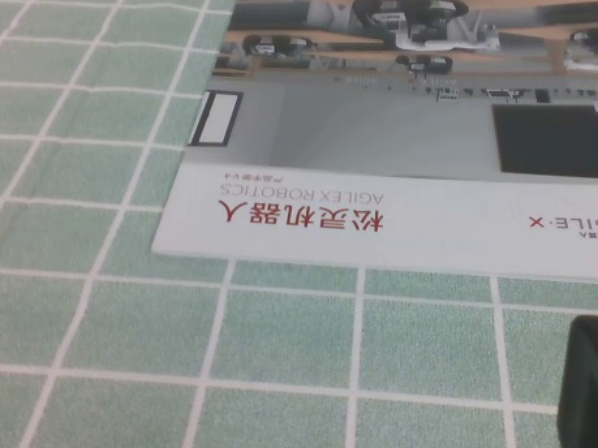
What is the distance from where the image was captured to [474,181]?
0.332 meters

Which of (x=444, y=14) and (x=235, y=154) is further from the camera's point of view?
(x=444, y=14)

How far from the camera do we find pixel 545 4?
0.436 meters

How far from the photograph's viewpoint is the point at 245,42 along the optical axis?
0.428 metres

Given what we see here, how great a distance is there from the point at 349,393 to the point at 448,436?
1.39 inches

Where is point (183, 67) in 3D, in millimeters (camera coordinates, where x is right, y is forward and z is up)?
(-61, 418, 82)

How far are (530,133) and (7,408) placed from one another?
0.786 feet

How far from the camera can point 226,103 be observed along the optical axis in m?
0.388

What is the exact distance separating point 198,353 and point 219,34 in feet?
0.720

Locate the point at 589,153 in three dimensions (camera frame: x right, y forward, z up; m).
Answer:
(0.126, 0.339, 0.031)

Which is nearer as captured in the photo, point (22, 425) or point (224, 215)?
point (22, 425)

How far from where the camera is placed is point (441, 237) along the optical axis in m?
0.310

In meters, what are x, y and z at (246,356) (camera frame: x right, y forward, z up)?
(-0.018, 0.278, -0.046)

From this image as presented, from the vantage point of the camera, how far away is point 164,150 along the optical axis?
368 mm

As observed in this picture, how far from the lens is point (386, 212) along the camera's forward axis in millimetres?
324

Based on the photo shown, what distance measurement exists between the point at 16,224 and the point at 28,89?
10.2 cm

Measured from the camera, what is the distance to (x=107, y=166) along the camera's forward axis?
362mm

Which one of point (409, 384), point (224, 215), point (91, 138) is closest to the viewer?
point (409, 384)

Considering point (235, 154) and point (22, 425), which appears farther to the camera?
point (235, 154)

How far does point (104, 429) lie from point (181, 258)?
0.077 meters

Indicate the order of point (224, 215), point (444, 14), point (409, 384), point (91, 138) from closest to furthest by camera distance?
point (409, 384) < point (224, 215) < point (91, 138) < point (444, 14)

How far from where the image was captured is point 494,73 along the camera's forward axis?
1.283ft

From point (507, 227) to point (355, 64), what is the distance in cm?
13.8
